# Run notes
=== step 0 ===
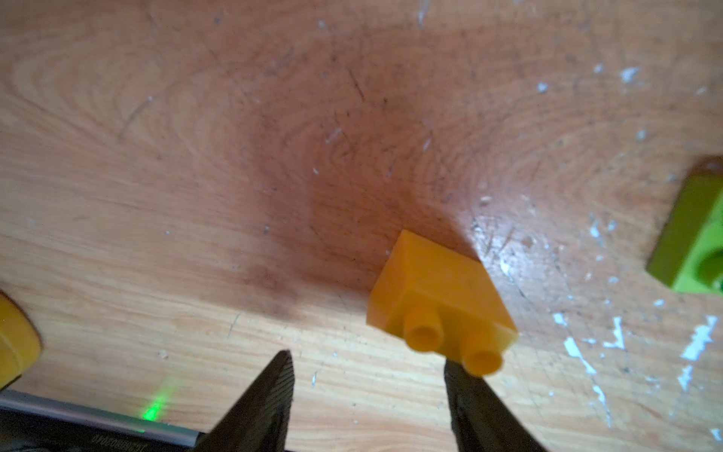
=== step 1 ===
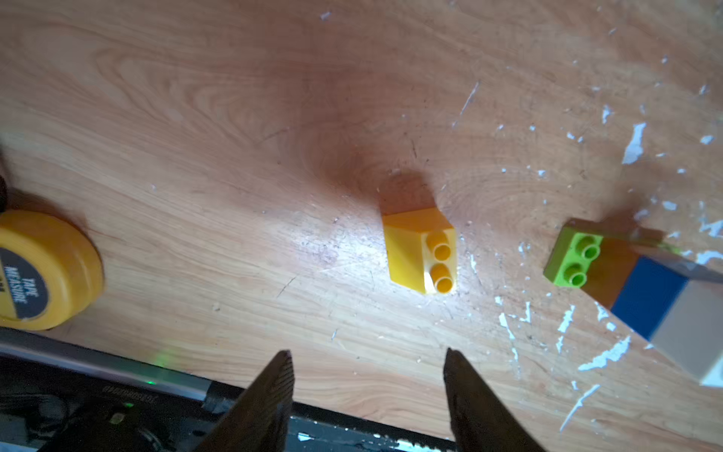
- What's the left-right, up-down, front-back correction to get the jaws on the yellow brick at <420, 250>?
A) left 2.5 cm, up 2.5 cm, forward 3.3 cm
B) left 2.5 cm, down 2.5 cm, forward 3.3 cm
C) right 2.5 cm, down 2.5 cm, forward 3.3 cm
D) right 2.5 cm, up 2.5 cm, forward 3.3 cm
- D
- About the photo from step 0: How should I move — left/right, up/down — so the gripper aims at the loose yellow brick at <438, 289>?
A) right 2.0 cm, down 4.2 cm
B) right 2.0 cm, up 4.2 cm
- B
